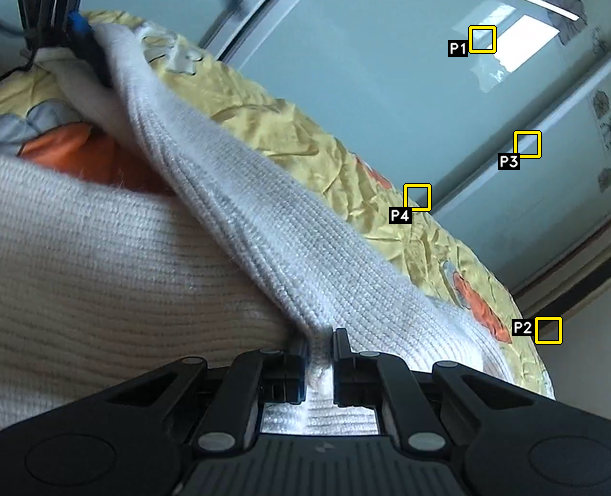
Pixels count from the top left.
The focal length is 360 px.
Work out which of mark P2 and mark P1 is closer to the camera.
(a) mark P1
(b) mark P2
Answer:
a
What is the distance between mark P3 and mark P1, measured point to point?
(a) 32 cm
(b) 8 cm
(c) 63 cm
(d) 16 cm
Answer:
a
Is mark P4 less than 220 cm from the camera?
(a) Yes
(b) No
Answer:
a
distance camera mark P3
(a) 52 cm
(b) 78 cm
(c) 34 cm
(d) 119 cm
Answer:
b
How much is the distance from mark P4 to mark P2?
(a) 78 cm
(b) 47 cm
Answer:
a
